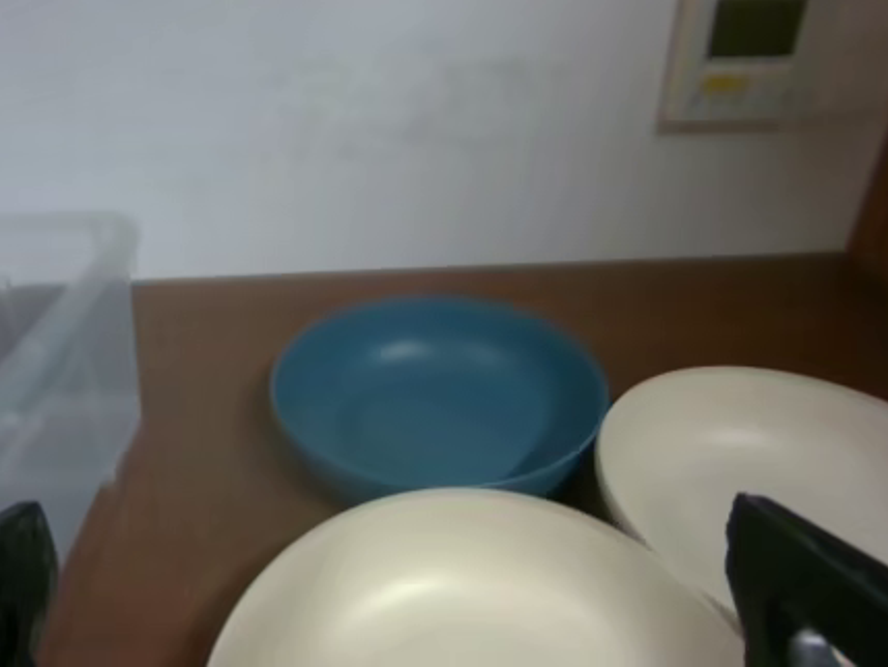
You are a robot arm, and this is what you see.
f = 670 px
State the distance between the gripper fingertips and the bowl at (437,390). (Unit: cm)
37.7
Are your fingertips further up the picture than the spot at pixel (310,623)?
yes
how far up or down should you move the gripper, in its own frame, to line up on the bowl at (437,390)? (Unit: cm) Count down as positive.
18.5
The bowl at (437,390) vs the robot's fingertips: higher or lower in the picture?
higher
